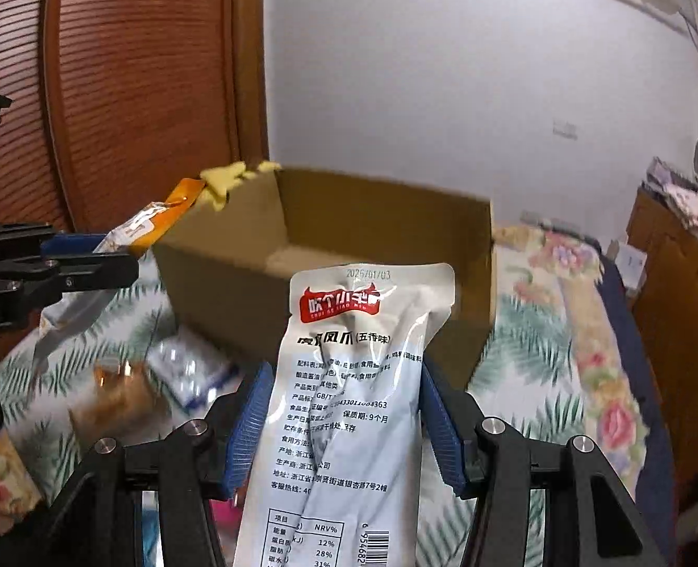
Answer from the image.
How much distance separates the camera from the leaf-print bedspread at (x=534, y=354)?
302 mm

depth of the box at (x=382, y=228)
423 mm

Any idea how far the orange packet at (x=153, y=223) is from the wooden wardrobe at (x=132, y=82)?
849 mm

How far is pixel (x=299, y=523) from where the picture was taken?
79 mm

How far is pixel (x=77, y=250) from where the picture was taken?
112 mm

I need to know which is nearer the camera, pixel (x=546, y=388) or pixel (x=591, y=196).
pixel (x=546, y=388)

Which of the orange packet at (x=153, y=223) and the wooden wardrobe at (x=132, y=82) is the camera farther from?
the wooden wardrobe

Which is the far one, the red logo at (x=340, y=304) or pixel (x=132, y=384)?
pixel (x=132, y=384)

